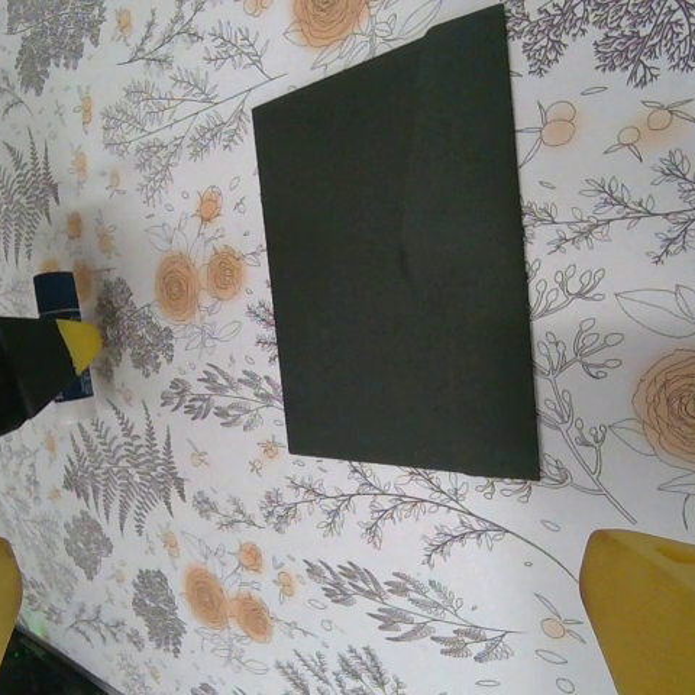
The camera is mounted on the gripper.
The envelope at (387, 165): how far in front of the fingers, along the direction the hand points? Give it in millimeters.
About 178 millimeters.
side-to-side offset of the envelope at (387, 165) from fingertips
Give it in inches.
Roughly 1.6 inches to the right.
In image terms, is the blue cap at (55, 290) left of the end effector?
yes
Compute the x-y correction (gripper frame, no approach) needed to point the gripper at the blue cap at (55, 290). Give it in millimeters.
Shift 150 millimeters to the left and 47 millimeters down.
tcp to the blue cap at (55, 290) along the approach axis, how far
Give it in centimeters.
Around 27.1 centimeters to go.
